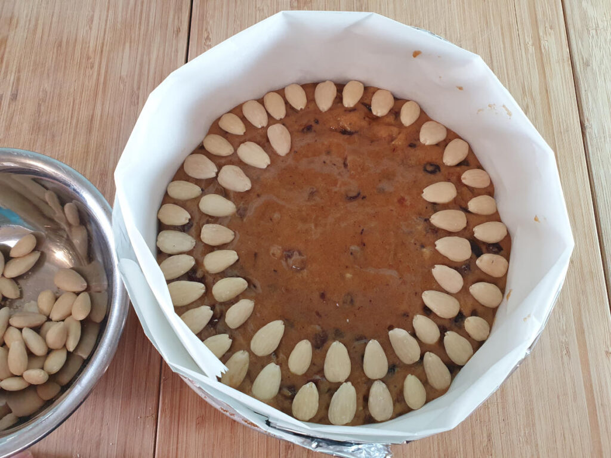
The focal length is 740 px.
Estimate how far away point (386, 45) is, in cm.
40.0
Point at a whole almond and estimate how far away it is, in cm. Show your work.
Position in the image: (342, 405)
Edge pixels: (337, 426), (349, 381)
Apparent size = sqrt((349 - 337)**2 + (426 - 381)**2) = 47 px
True size ~ 2.3 cm
Distance from the camera = focal length * true size / apparent size = 740 * 2.3 / 47 = 36.2 cm
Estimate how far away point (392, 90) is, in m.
0.43
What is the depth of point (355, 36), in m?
0.40
